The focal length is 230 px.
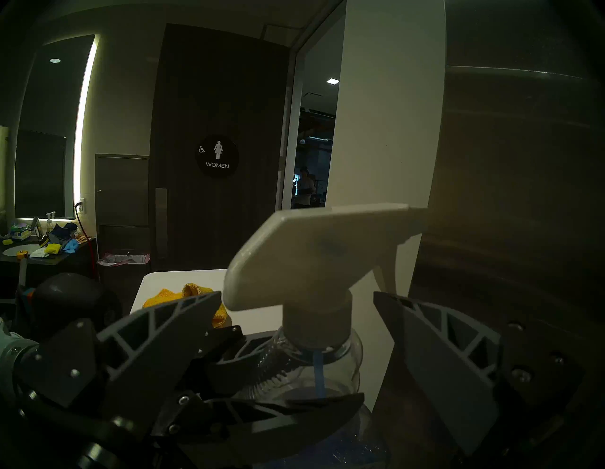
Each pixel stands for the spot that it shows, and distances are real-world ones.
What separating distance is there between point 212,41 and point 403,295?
1.901 metres

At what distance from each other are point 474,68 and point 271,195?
1.712 m

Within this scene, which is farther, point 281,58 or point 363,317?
point 281,58

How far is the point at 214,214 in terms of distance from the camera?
5.499ft

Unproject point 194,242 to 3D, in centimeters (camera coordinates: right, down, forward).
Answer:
(-77.1, 7.2, 167.3)

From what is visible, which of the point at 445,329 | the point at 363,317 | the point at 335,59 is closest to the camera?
the point at 445,329

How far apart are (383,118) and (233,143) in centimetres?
148.6

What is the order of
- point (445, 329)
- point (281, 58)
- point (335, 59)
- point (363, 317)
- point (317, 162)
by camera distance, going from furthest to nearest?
point (317, 162)
point (335, 59)
point (281, 58)
point (363, 317)
point (445, 329)

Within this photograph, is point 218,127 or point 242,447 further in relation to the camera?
point 218,127

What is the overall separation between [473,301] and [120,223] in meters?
2.113

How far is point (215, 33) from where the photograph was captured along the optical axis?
1346 mm

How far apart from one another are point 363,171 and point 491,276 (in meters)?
0.262

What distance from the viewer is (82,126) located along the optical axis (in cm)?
139.2

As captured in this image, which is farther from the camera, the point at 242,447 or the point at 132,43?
the point at 132,43

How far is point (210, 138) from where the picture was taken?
1.536 metres

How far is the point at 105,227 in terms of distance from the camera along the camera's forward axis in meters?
1.602

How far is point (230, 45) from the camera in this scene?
141.5 centimetres

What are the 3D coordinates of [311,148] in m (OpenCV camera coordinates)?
(0.226, -1.524, 4.078)

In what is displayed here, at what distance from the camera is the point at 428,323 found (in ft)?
0.235

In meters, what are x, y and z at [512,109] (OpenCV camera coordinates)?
(0.145, -0.084, 0.123)

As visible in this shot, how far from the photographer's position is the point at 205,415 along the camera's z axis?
7.9 centimetres

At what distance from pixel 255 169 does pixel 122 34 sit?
146.5 centimetres

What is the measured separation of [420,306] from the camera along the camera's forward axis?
0.273ft
